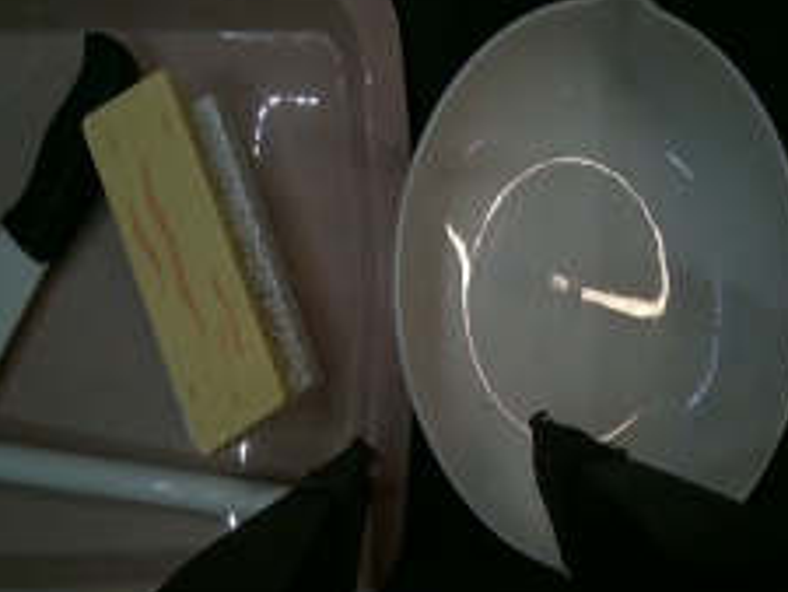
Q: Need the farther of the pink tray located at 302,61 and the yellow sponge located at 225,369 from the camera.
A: The pink tray.
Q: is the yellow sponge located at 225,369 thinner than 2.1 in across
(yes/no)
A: Yes.
